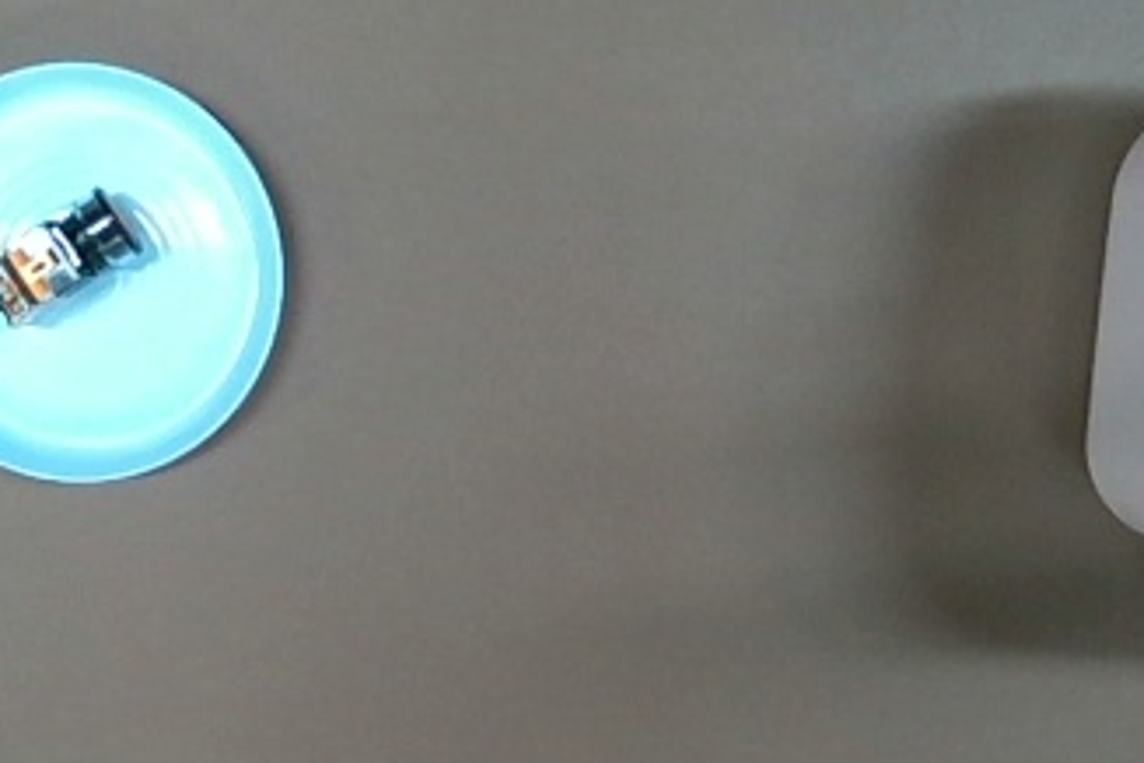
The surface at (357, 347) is 0.00 m above the work surface.
